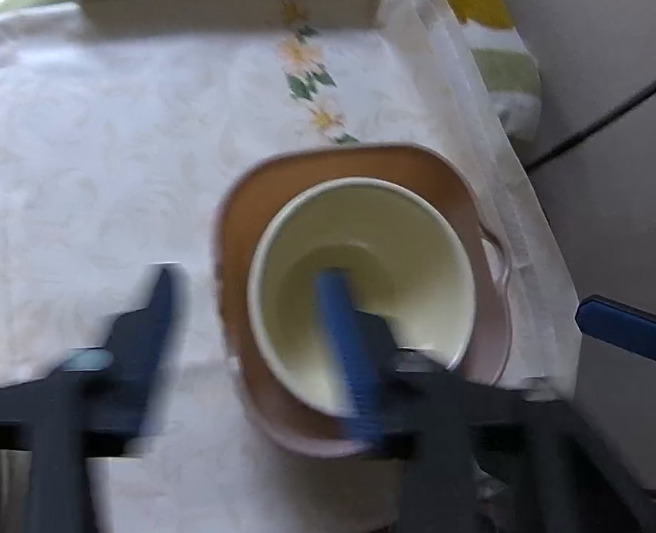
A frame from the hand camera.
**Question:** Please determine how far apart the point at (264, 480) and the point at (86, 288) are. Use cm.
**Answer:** That's roughly 14.6 cm.

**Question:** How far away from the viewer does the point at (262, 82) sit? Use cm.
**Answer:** Estimated at 27.8 cm.

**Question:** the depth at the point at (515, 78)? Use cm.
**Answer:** It's roughly 61.1 cm from the lens.

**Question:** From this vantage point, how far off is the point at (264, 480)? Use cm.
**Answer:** Looks like 22.7 cm.

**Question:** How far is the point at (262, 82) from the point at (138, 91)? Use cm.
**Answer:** Approximately 8.4 cm.

